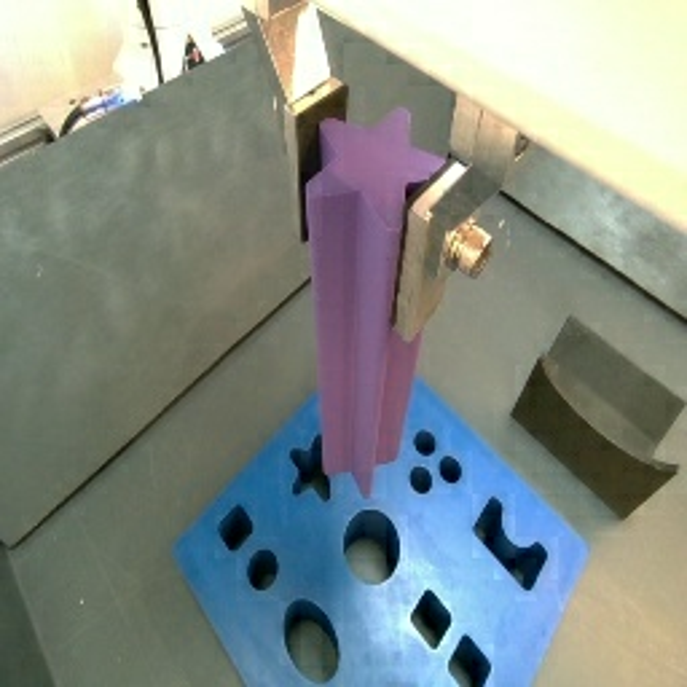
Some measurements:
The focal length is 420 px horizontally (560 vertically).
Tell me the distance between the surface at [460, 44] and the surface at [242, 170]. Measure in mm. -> Best guess: 430 millimeters.
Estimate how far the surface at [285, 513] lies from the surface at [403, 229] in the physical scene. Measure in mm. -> Straight line: 254 millimeters.
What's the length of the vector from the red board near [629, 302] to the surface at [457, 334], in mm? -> I can't see the red board here.
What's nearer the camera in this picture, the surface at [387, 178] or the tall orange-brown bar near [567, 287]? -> I can't spot any tall orange-brown bar.
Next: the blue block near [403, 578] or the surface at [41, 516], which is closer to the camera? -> It's the blue block near [403, 578].
